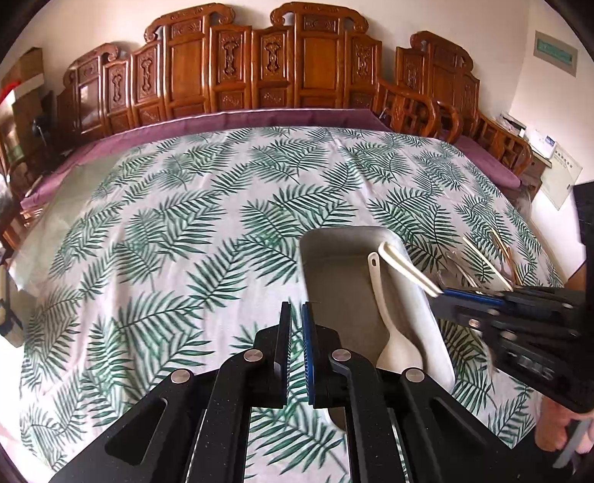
Of the white spoon at (x=389, y=327) and the fork at (x=407, y=268), is the latter farther from the camera? No.
Is it the case that the grey tray at (x=328, y=266) lies farther from the camera than point (x=253, y=178)? No.
Estimate the distance between the camera and point (x=428, y=349). In centimeters, please. Answer in a sentence. Point (x=428, y=349) sits about 19.2 cm away.
Estimate how far from the lens point (x=473, y=207) is. In centimeters, please. Tell me briefly. Somewhere near 41.6 cm.
What's the camera's distance to point (x=359, y=111) (centimeters)? Answer in a sentence. The depth is 109.9 cm.
How distant is the grey tray at (x=328, y=266) from the fork at (x=407, y=268) (centimeters)? Tell me briefly. Around 12.7 cm, point to point.
How far off is point (x=257, y=49) from whoever took this picture (centimeters)? Tell me briefly. Depth: 90.3 cm.
